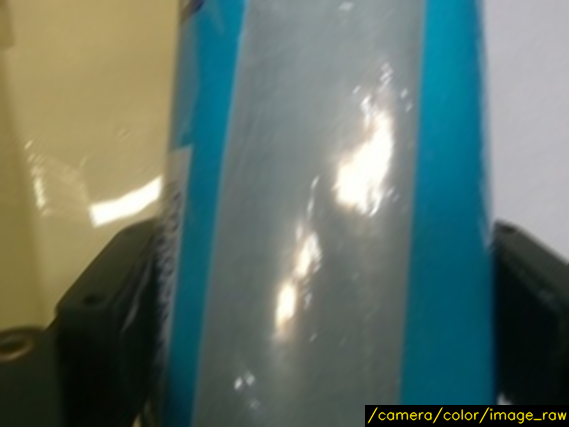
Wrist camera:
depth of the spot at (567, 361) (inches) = 3
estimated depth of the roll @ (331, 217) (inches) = 3
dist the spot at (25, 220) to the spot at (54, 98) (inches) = 3
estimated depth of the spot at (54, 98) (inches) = 13
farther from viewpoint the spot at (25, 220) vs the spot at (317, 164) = spot at (25, 220)
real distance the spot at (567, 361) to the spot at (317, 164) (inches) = 2
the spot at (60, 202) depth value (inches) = 13
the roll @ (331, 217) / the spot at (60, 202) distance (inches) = 11
